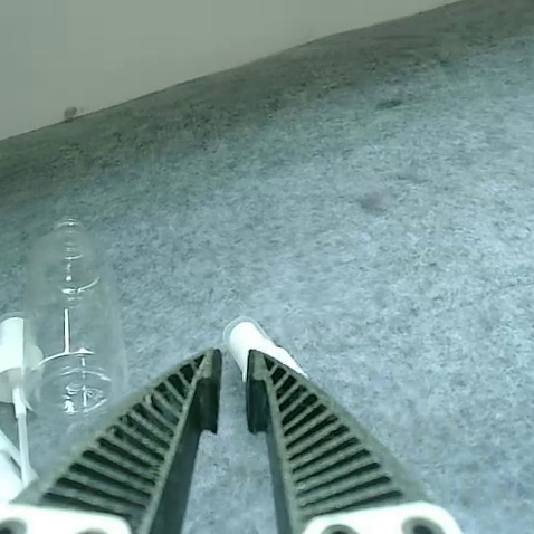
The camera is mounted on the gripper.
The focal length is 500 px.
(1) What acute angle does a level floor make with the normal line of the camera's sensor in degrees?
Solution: 46
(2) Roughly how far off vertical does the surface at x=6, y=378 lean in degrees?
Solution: 27
